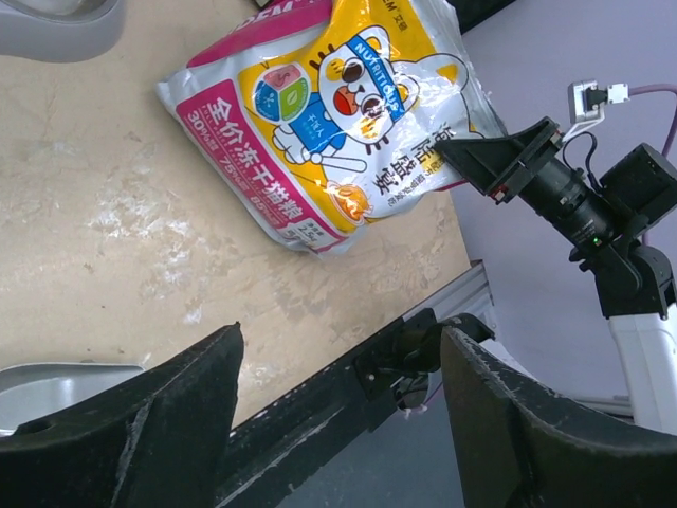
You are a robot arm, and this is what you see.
The lateral offset of the silver metal scoop @ (x=26, y=391) from the gripper fingertips is 29.3 cm to the left.
Only counting the approach direction, the silver metal scoop @ (x=26, y=391) is forward of the fingertip plane by 9.8 cm.
The fingertips would draw level with the bag @ (x=316, y=105) after a forward move of 33.5 cm.
